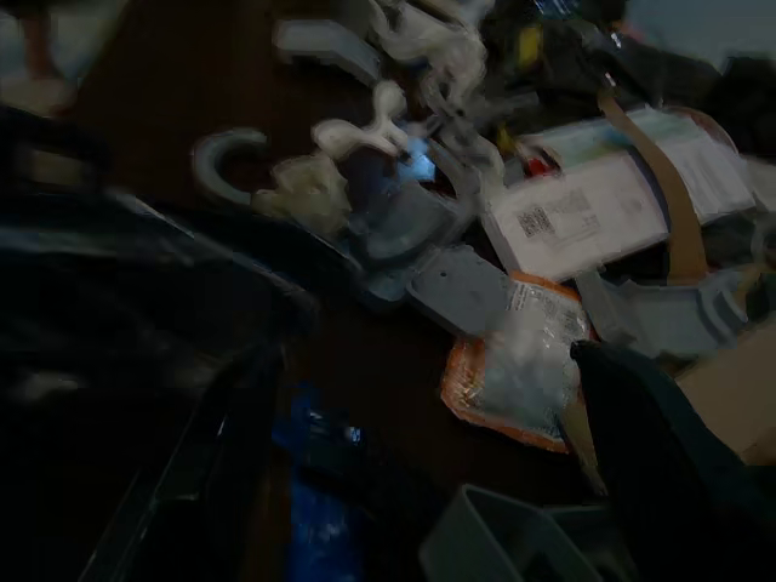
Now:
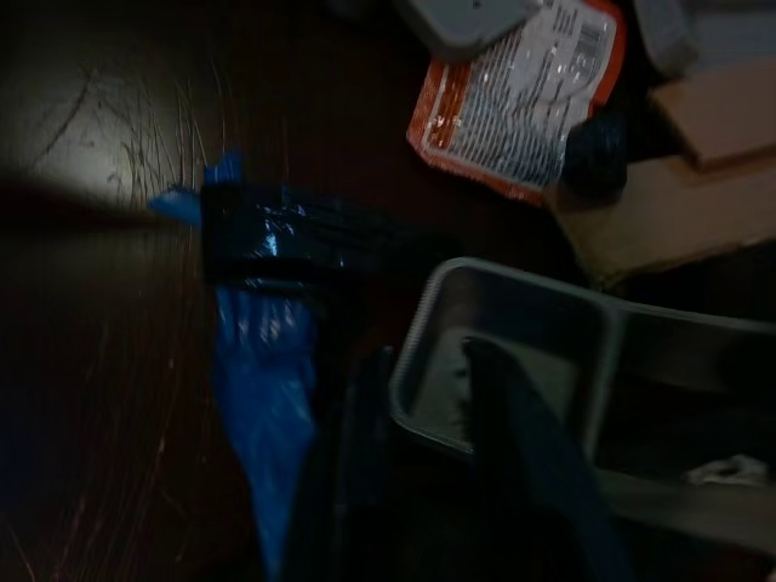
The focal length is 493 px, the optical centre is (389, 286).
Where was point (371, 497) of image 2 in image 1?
on the gripper
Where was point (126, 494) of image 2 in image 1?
out of view
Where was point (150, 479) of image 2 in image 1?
out of view
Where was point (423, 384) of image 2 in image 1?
out of view
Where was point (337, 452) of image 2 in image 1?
on the gripper
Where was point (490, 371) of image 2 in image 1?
on the gripper
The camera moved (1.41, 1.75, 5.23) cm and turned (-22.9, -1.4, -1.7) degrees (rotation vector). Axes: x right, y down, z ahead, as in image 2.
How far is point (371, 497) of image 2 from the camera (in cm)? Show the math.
Match in image 1: it moves with the camera, so can't triangulate
Depth: about 7.1 cm
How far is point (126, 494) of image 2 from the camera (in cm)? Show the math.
Match in image 1: out of view, so can't triangulate
Depth: about 12.3 cm
